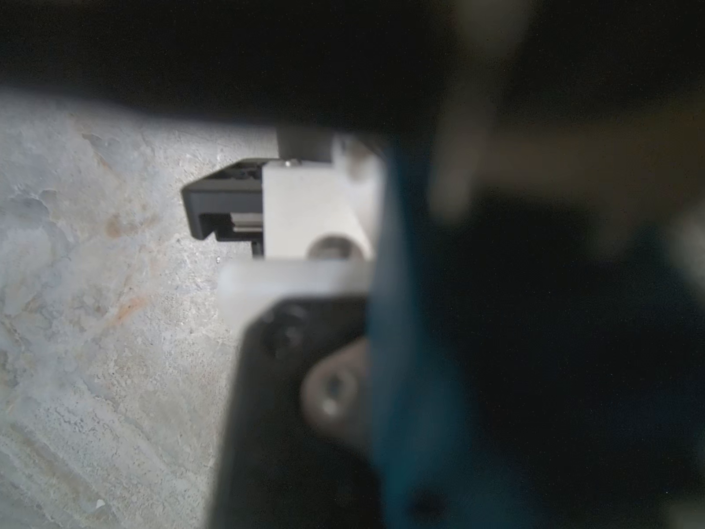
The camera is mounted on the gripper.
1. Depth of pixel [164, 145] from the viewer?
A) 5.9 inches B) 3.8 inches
A) 5.9 inches
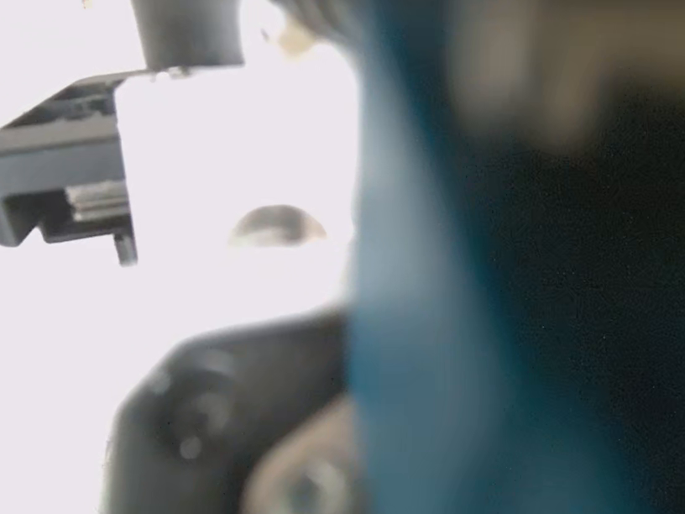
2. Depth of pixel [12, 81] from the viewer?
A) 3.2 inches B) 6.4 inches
B) 6.4 inches
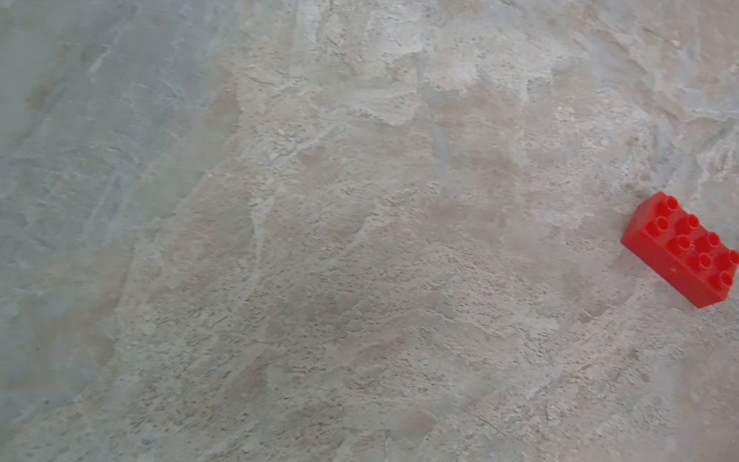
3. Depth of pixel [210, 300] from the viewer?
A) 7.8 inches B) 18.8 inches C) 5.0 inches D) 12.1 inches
A) 7.8 inches
